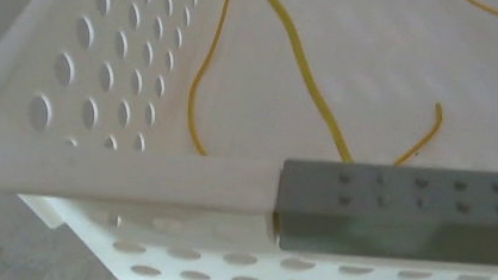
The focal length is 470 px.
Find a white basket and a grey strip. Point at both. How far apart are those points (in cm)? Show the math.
White basket: at (98, 169), depth: about 8.3 cm
Grey strip: at (478, 224), depth: about 7.2 cm
Difference in the image plane: about 6.4 cm
Depth difference = 8.3 - 7.2 = 1.1 cm
Straight-line distance = sqrt(difference in the image plane^2 + depth difference^2) = sqrt(6.4^2 + 1.1^2) = 6.5 cm
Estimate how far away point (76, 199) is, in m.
0.083
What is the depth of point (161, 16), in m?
0.173
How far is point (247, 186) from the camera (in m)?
0.077
